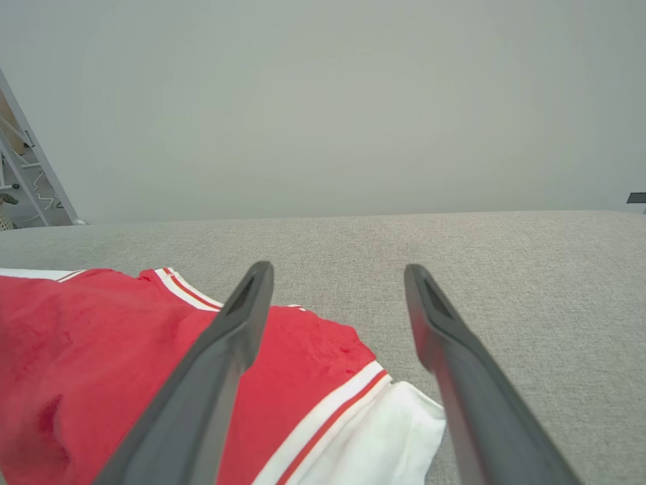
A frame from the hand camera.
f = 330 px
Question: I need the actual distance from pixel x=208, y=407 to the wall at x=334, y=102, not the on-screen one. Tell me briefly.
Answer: The 3D distance between pixel x=208, y=407 and the wall at x=334, y=102 comes to 21.5 inches.

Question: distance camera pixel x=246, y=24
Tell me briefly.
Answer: Pixel x=246, y=24 appears at a camera distance of 19.6 inches.

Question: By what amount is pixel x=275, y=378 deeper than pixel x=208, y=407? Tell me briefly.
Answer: The depth gap between pixel x=208, y=407 and the farther pixel x=275, y=378 is 5.3 inches.

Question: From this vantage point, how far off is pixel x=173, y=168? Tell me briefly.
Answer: The z-distance from the camera to pixel x=173, y=168 is 26.1 inches.

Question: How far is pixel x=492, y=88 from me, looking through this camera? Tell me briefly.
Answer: Pixel x=492, y=88 sits 19.4 inches from the camera.

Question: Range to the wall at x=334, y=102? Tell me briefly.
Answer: The camera is separated from the wall at x=334, y=102 by 21.3 inches.

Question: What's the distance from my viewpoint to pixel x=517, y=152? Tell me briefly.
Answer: Along the camera's viewing axis, pixel x=517, y=152 is 21.2 inches out.

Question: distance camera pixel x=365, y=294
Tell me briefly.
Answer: The range from the camera to pixel x=365, y=294 is 10.8 inches.

